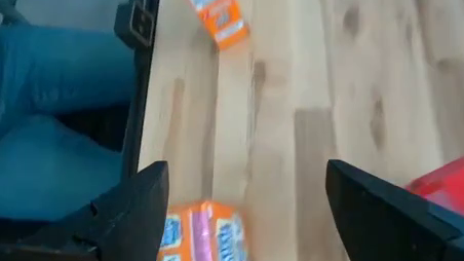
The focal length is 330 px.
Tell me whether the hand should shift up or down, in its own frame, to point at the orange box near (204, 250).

Down

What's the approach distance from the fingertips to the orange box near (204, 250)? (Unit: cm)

8.1 cm

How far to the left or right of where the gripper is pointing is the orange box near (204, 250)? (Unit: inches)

Left by 0.8 in

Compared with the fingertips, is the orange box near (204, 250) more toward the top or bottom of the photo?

Bottom

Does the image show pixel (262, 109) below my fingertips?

No

